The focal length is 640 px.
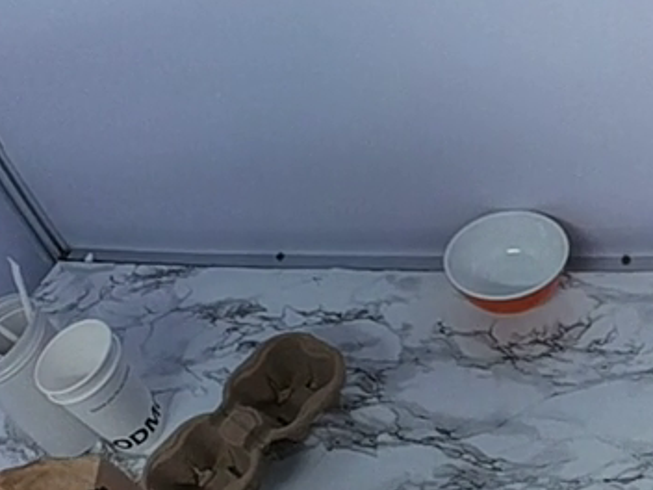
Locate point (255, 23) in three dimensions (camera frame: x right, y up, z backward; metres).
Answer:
(-0.071, 0.210, -0.584)

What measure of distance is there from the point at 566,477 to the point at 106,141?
0.656 m

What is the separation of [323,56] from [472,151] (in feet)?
0.548

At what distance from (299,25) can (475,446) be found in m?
0.403

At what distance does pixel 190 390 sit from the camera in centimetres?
66.3

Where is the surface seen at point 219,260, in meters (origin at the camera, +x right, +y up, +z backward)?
(-0.137, -0.021, -0.815)

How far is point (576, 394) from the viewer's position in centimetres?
50.1

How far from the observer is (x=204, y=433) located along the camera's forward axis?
1.848 feet

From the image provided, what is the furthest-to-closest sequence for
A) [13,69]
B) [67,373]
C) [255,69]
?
1. [13,69]
2. [255,69]
3. [67,373]

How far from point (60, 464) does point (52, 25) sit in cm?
61.7

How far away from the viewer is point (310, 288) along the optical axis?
71.9 centimetres

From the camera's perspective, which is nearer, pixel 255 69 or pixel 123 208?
pixel 255 69

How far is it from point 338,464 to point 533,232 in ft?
0.934

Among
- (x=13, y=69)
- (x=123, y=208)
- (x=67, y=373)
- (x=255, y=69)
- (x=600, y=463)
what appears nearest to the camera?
(x=600, y=463)

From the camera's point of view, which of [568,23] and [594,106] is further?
[594,106]

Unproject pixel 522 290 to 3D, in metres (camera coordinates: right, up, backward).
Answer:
(0.183, -0.044, -0.580)

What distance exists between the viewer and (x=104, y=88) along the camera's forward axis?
72.1cm

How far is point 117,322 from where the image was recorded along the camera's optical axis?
795mm

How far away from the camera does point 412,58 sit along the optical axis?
1.799 feet

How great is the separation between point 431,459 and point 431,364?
0.102 metres

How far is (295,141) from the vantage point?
66.6 centimetres

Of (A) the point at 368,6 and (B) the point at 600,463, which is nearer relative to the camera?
(B) the point at 600,463

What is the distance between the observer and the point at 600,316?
55.1 cm
